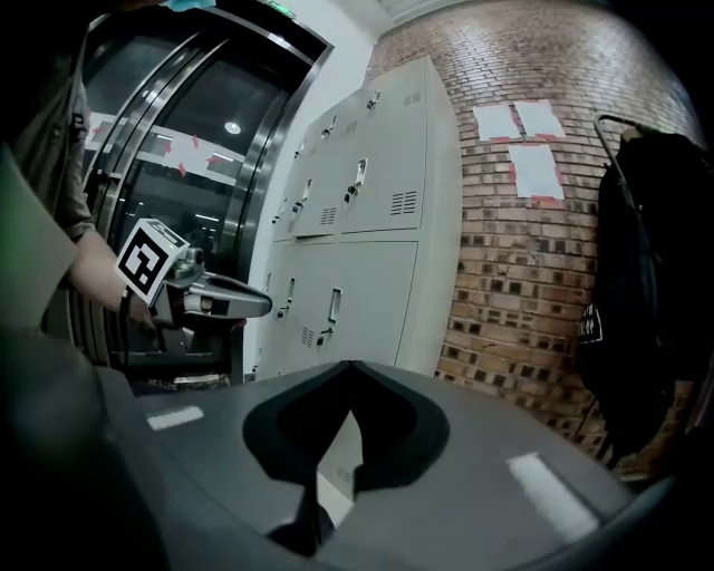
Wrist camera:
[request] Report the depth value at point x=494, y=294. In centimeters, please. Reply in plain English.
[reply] Roughly 55 cm from the viewpoint.
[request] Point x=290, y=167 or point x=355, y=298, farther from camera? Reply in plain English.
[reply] Point x=290, y=167 is further.
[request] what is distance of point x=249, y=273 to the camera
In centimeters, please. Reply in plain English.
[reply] I'd estimate 88 cm.
